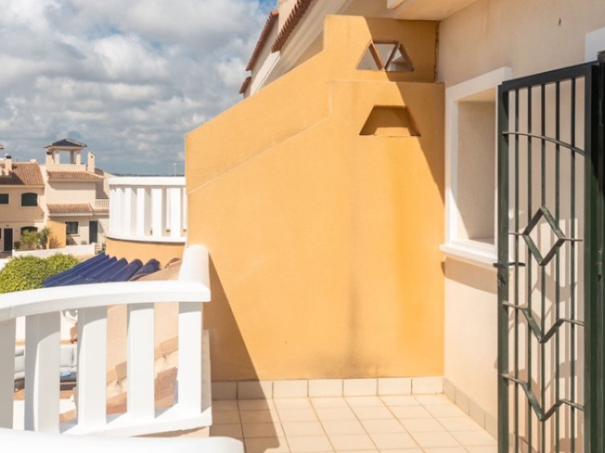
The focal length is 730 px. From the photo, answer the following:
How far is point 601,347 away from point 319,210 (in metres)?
2.93

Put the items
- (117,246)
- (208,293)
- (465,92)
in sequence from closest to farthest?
(208,293) → (465,92) → (117,246)

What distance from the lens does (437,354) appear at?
674 centimetres

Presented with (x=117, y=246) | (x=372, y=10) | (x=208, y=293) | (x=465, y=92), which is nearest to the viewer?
(x=208, y=293)

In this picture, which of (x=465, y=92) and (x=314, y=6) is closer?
(x=465, y=92)

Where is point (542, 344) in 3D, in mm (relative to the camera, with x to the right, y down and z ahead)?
(1396, 670, 4383)

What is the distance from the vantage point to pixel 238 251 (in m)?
6.40

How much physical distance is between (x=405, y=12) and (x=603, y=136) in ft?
9.44

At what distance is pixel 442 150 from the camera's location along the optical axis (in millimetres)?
6581

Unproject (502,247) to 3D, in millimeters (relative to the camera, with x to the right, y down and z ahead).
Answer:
(1267, 117, 4683)

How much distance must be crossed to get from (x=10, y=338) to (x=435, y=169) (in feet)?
14.9

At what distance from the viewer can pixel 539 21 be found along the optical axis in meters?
4.68

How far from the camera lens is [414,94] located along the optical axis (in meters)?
6.51

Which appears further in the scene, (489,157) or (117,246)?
(117,246)

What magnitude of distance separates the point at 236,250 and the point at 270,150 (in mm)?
927

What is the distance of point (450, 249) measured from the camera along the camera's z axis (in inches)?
247

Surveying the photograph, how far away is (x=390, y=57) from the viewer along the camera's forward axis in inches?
259

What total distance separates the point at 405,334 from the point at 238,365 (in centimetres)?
151

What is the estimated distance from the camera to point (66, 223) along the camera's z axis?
1980 inches

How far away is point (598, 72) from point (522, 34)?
3.89 ft

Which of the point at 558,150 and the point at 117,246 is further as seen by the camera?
the point at 117,246

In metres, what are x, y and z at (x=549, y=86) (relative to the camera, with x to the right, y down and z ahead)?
(1.54, -0.89, 4.50)

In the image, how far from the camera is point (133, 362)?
358cm
